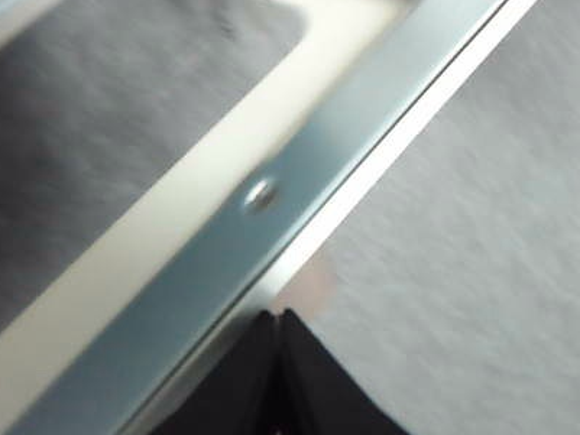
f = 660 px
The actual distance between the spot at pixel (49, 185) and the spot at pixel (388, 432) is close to 20.2 cm.
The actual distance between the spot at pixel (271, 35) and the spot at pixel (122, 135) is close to 7.9 cm.
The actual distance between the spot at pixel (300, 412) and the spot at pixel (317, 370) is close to 0.8 cm.
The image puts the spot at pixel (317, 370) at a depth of 9.5 cm.
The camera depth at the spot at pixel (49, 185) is 24.9 cm.
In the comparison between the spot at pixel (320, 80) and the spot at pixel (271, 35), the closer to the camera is the spot at pixel (320, 80).
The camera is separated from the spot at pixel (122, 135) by 25.9 cm.
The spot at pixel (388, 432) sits 8.0 cm from the camera.
